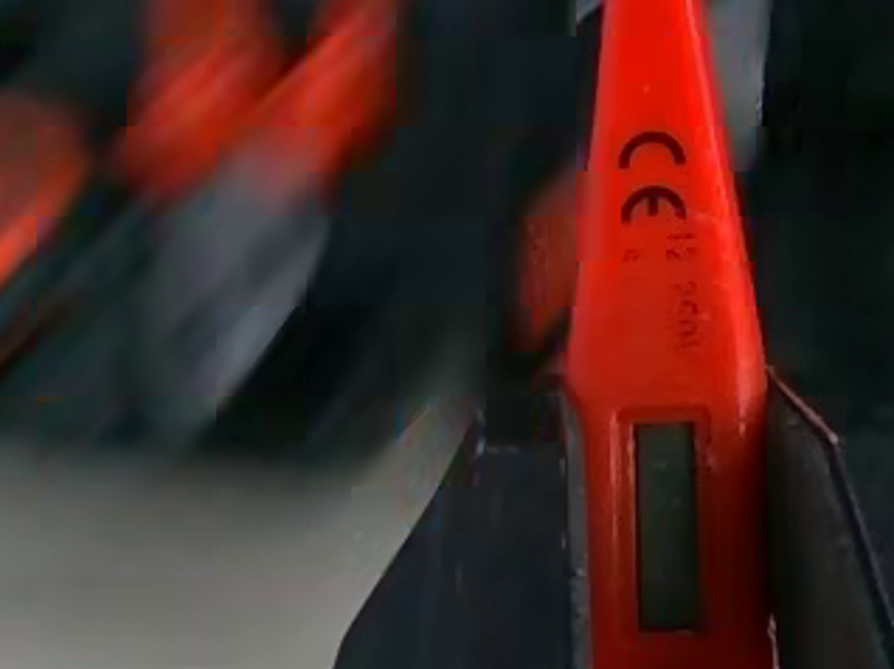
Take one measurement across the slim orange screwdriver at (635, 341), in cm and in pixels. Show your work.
True size ≈ 1.6 cm
Opposite edges: (567, 344), (761, 336)
Apparent size = √((761 − 567)² + (344 − 336)²) = 194 px
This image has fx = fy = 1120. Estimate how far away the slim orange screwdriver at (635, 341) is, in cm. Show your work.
Distance from the camera = focal length × true size / apparent size = 1120 × 1.6 / 194 = 9.2 cm
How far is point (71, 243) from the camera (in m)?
0.200
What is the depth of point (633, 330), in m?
0.090
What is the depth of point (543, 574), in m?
0.066
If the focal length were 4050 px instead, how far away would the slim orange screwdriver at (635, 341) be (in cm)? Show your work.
Distance from the camera = focal length × true size / apparent size = 4050 × 1.6 / 194 = 33.4 cm
